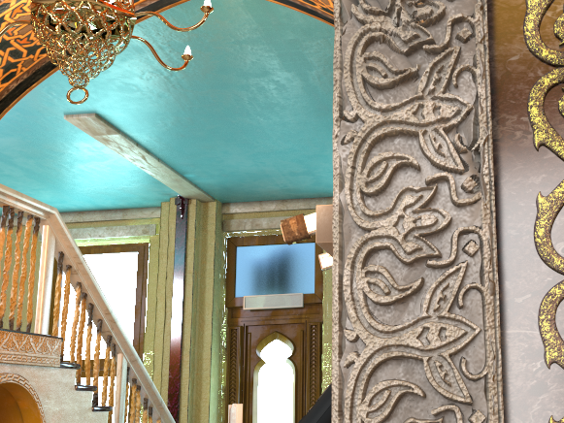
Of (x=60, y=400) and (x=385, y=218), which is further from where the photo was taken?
(x=60, y=400)

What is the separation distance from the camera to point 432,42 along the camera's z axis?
1.25 meters

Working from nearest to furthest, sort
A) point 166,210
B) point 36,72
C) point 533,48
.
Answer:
1. point 533,48
2. point 36,72
3. point 166,210

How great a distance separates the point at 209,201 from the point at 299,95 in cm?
453

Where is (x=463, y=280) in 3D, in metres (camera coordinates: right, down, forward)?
(0.26, 0.10, 1.15)

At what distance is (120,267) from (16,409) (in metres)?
6.21

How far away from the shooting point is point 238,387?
12.7 m

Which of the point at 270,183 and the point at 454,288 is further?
the point at 270,183

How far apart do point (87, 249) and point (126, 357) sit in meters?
4.91

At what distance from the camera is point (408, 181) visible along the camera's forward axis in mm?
1213

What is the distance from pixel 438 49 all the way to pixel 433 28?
0.04 meters

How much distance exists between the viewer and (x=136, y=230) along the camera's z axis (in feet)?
44.2

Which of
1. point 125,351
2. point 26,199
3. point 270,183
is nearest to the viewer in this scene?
point 26,199

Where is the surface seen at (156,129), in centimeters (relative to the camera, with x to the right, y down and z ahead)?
(-139, -93, 985)

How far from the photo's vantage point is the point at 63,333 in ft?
26.4

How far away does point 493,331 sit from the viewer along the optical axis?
112 centimetres

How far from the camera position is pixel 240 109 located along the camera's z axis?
9135 mm

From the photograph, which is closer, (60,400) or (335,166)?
(335,166)

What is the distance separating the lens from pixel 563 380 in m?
1.18

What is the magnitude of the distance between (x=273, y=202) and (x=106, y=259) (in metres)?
2.79

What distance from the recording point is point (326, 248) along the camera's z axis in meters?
5.74

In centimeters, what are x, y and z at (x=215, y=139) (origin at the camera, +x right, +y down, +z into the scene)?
(-76, -86, 1015)

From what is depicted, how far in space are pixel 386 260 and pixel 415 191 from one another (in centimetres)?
11
